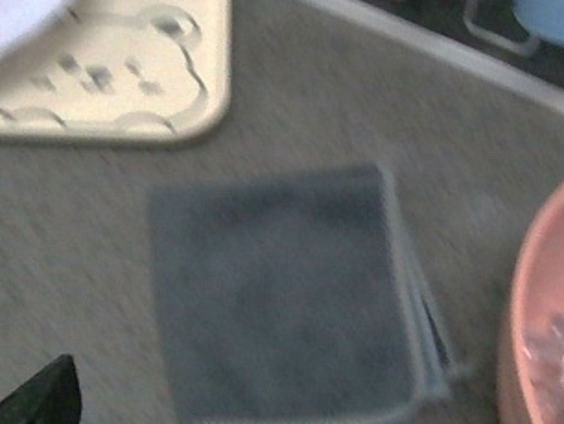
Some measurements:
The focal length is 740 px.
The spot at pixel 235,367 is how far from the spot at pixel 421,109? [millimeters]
~194 mm
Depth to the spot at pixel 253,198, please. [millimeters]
~357 mm
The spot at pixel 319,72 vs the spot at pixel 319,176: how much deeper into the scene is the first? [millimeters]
~66 mm
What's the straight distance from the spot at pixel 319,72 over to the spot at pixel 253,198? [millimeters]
~112 mm
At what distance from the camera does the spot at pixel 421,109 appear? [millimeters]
~421 mm
